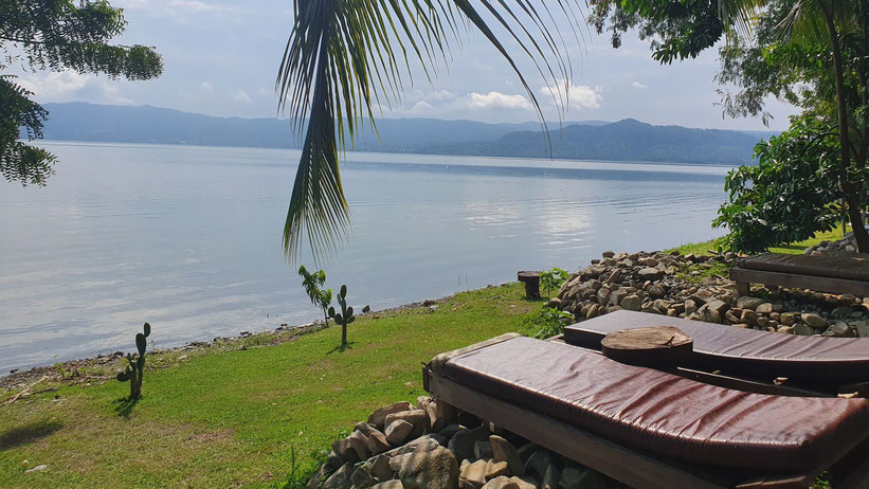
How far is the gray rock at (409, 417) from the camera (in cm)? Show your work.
Edges: (383, 427), (429, 419)
Actual span ≈ 31.2 cm
Apparent span = √((429 − 383)² + (427 − 419)²) = 47 px
Focal length ≈ 570 px
Distance from the camera = focal length × actual span ÷ apparent span = 570 × 31.2 ÷ 47 = 378.4 cm
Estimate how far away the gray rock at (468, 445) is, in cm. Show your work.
Edges: (448, 441), (487, 441)
Actual span ≈ 23.9 cm
Apparent span = 487 − 448 = 39 px
Distance from the camera = focal length × actual span ÷ apparent span = 570 × 23.9 ÷ 39 = 349.3 cm
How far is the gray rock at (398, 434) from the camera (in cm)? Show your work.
Edges: (384, 430), (412, 430)
Actual span ≈ 18.7 cm
Apparent span = 412 − 384 = 28 px
Distance from the camera = focal length × actual span ÷ apparent span = 570 × 18.7 ÷ 28 = 380.7 cm
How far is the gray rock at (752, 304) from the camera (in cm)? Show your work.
Edges: (737, 299), (764, 302)
Actual span ≈ 30.0 cm
Apparent span = √((764 − 737)² + (302 − 299)²) = 27 px
Distance from the camera = focal length × actual span ÷ apparent span = 570 × 30.0 ÷ 27 = 633.3 cm
